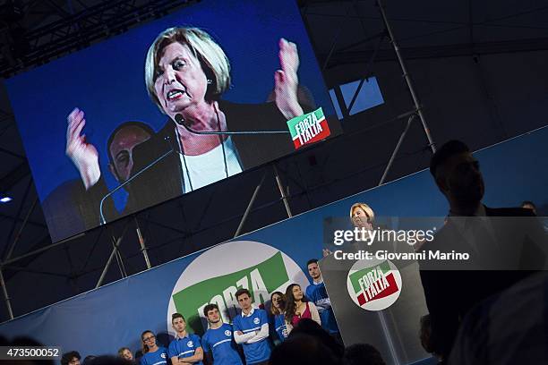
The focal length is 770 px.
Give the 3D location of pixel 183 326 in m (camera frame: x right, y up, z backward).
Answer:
(-1.10, -1.75, -9.29)

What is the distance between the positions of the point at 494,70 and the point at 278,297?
33.8ft

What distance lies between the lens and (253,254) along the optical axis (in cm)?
939

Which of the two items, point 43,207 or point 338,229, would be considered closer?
point 338,229

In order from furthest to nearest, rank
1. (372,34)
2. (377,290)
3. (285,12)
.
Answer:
(372,34) → (285,12) → (377,290)

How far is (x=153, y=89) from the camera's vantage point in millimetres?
10672

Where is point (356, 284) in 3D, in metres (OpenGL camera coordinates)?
(0.94, -1.16, -8.68)

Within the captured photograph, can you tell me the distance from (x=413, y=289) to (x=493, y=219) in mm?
6164

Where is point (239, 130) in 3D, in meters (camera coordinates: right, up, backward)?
(-0.46, 0.70, -10.27)

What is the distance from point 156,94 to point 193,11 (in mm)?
1283

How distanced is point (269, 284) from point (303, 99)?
8.39ft

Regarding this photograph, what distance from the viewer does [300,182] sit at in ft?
60.2

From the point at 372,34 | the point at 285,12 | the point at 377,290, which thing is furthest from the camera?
the point at 372,34

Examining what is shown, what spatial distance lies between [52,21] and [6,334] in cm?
734

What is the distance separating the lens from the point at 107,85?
428 inches

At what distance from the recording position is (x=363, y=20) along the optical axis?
16531 millimetres

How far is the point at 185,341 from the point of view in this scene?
9.21m

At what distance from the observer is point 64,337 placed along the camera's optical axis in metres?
9.76

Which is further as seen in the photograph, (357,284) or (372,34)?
(372,34)

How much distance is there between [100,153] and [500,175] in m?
5.34

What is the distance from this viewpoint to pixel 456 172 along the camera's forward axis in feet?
8.18

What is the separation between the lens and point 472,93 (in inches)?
687
